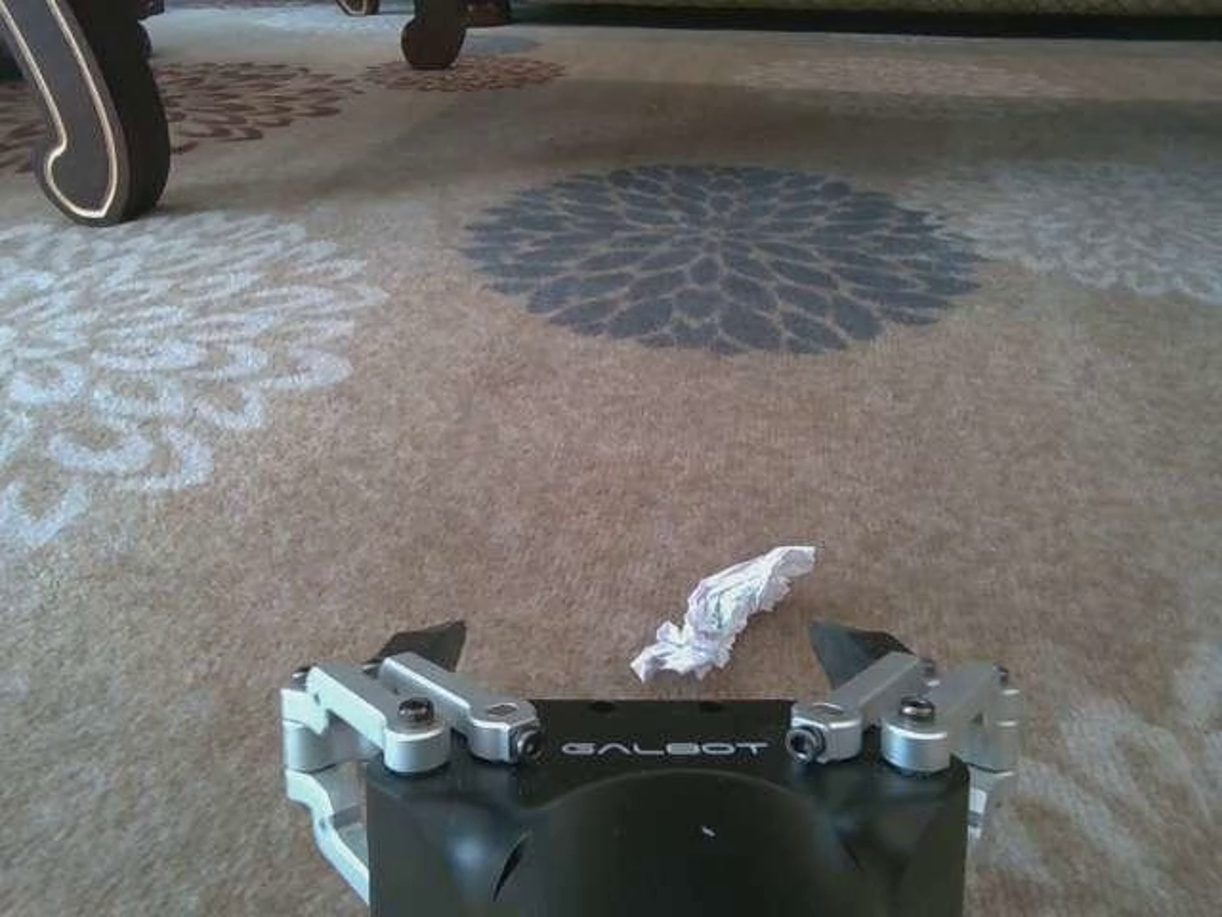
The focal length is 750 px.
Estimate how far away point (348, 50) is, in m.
1.249
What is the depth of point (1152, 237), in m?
0.556
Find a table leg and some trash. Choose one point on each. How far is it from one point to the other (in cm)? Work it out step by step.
Table leg: pixel (96, 115), depth ≈ 54.3 cm
Trash: pixel (724, 612), depth ≈ 25.1 cm
Offset across the image ≈ 51.3 cm
Depth offset = 54.3 - 25.1 = 29.2 cm
Distance = √(offset across the image² + depth offset²) = √(51.3² + 29.2²) = 59.0 cm
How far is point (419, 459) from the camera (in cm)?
34.4
